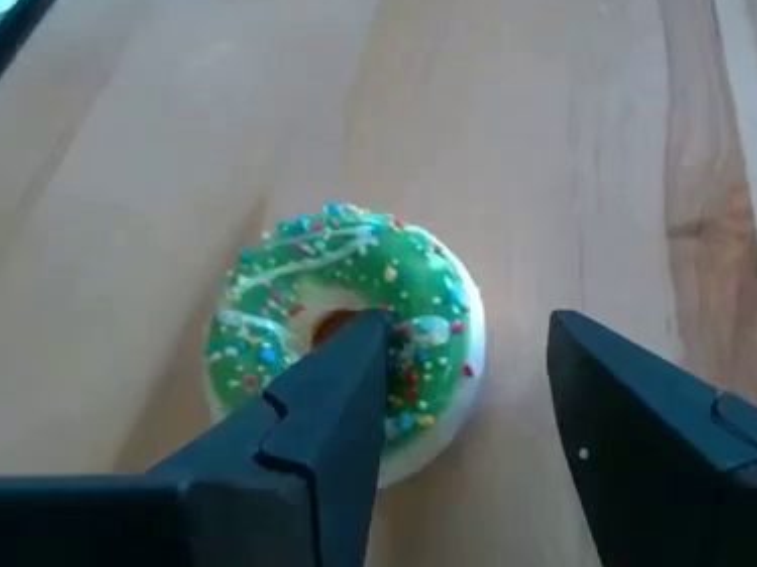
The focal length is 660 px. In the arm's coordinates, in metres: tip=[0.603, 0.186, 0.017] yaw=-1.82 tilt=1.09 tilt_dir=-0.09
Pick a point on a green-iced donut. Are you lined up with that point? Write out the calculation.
Green-iced donut: at (424, 285)
Spot straight below the gripper: (476, 336)
Error right in the image: about -0.007 m
Error up in the image: about 0.007 m
Image right, in the arm's axes = (cos(yaw), sin(yaw)) = (cos(-1.82), sin(-1.82)) = (-0.247, -0.969)
Image up, in the arm's axes = (-sin(yaw), cos(yaw)) = (0.969, -0.247)
Move = error right * image right + error up * image up = -0.007 * (-0.247, -0.969) + 0.007 * (0.969, -0.247) = (0.009, 0.005) m
Target = tip + move = (0.603, 0.186) + (0.009, 0.005) = (0.612, 0.191) m
Length of the move = sqrt(0.009^2 + 0.005^2) = 0.010 m
Lined up (within 0.02 m)? 0.010 < 0.02, so yes
